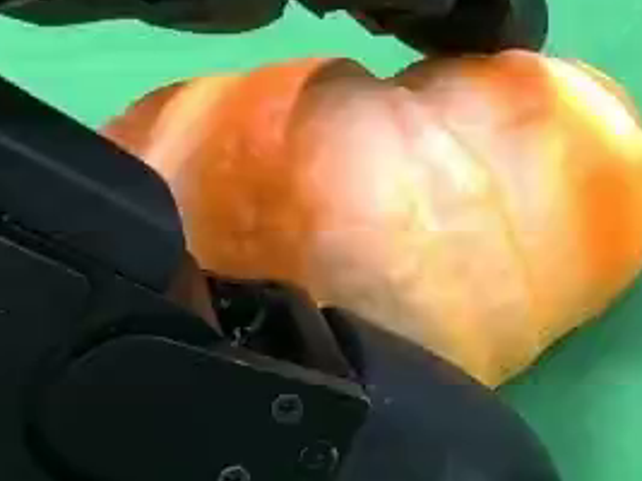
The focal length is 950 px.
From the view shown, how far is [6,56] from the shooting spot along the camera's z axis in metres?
0.356

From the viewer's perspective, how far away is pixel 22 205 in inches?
3.22

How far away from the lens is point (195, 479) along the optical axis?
0.292ft

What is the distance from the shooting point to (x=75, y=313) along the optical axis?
8.2 centimetres

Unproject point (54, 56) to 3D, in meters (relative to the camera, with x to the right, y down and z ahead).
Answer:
(-0.096, -0.067, 0.343)

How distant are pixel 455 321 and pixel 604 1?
0.184 meters

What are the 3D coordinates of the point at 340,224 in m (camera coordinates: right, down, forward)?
(0.003, -0.002, 0.129)

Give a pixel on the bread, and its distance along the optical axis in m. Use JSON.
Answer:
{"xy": [419, 203], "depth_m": 0.131}

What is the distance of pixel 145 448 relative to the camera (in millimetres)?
86

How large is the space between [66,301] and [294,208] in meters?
0.053

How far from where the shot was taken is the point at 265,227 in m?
0.133

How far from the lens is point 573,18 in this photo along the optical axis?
0.275m

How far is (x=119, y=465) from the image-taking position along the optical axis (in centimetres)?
8.6
